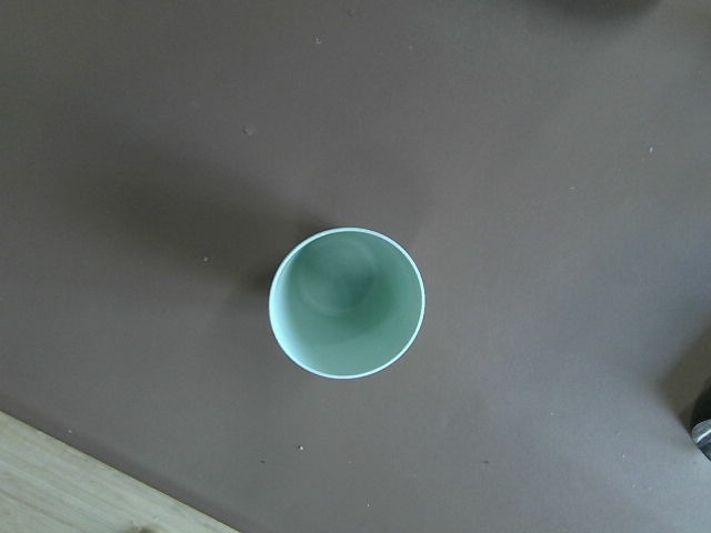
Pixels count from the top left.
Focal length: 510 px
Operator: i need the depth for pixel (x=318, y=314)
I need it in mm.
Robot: roughly 328 millimeters
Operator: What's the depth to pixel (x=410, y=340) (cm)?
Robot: roughly 25.6 centimeters
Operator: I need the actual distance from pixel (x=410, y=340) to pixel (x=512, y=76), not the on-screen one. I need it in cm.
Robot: roughly 18.0 centimeters
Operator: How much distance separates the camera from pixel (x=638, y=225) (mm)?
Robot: roughly 340 millimeters
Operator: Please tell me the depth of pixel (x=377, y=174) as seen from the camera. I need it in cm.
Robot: roughly 32.2 centimeters
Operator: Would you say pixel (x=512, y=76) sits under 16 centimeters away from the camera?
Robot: no
